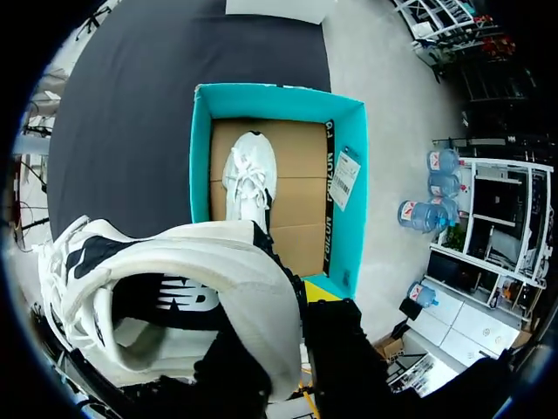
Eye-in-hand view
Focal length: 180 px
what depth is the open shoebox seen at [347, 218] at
36.2 cm
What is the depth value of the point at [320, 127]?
40.8 cm
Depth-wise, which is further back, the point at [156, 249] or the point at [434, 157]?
the point at [434, 157]
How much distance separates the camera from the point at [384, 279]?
173.0 cm
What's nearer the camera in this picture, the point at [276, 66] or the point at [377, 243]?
the point at [276, 66]
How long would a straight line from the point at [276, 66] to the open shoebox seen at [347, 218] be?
41.1 cm
